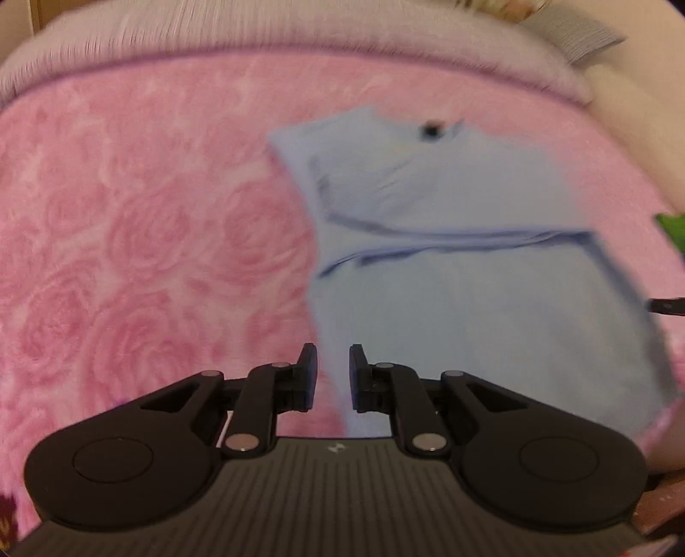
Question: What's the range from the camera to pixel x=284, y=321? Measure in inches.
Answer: 9.0 inches

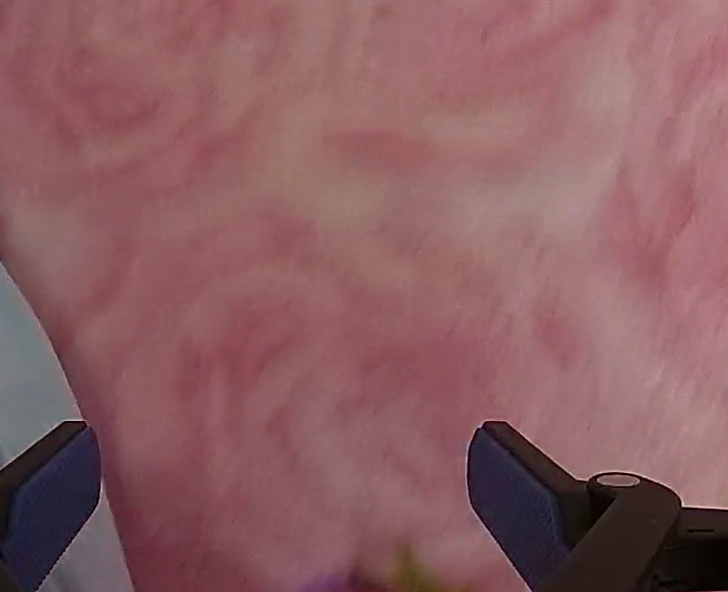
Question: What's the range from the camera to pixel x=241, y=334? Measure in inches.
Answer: 7.1 inches

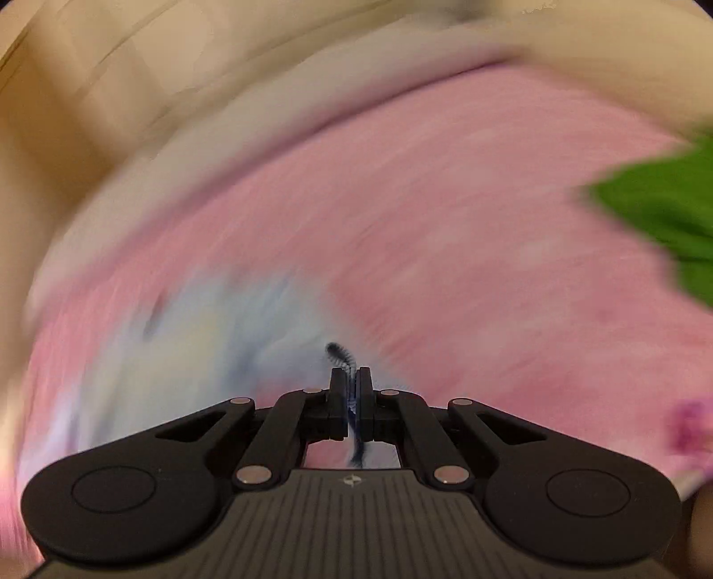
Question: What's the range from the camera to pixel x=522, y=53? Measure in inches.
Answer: 21.4 inches

